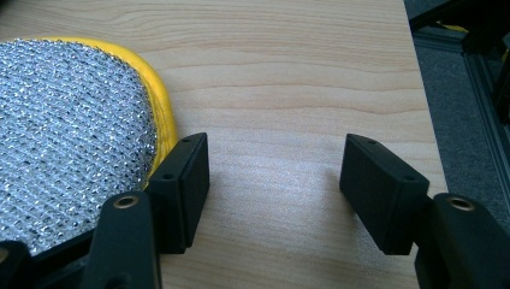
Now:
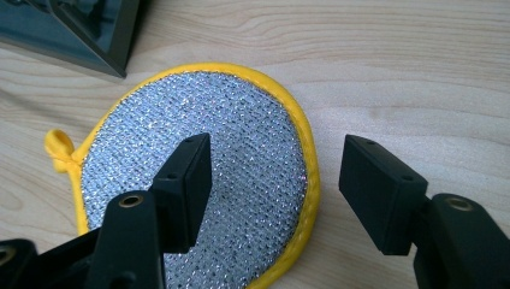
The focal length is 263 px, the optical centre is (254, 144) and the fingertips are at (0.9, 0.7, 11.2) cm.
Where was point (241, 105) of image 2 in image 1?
[81, 68]
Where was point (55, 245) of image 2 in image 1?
out of view
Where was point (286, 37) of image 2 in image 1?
[162, 29]
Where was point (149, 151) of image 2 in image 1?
out of view
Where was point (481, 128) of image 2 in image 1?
[343, 99]
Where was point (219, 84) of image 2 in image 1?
[58, 50]
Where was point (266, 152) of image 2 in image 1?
[102, 111]
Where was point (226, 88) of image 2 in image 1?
[66, 53]
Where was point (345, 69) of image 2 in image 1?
[219, 54]
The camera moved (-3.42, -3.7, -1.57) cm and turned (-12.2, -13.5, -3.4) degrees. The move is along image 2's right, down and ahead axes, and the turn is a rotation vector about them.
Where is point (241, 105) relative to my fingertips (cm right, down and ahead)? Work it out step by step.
Match in image 1: (81, 68)
Lens distortion: small
With the camera's turn undone = (81, 68) rotated by (12.2, 13.5, 3.4) degrees = (155, 7)
Disparity in y = 7 - 105 = -98 px
Pixels from centre = 7 - 144 = -137 px
Depth = (focal length × move down - pixels from centre × move ahead) / disparity = (263 × (-3.7) - (-137) × (-1.57)) / (-98) = (-973.1 - 215.09) / (-98) = -1188.19 / (-98) = 12.1 cm
Right of the camera = (x - centre x) × depth / focal length = (241 - 254) × 12.1 / 263 = -0.6 cm
Down from the camera = (y - centre y) × depth / focal length = (105 - 144) × 12.1 / 263 = -1.8 cm
From the fingertips = (right, down, depth) - fingertips = (-0.6, -1.8, 12.1) - (0.9, 0.7, 11.2) = (-1.5, -2.5, 0.9) cm
Between the fingers? no
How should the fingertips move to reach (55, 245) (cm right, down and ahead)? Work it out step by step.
Match in image 1: out of view, so can't triangulate
Estimated depth ≈ 15.1 cm
Right of the camera ≈ -11.6 cm
Down from the camera ≈ 5.9 cm
From the fingertips = (right, down, depth) - fingertips = (-11.6, 5.9, 15.1) - (0.9, 0.7, 11.2) = (-12.5, 5.2, 3.9) cm
Between the fingers? no
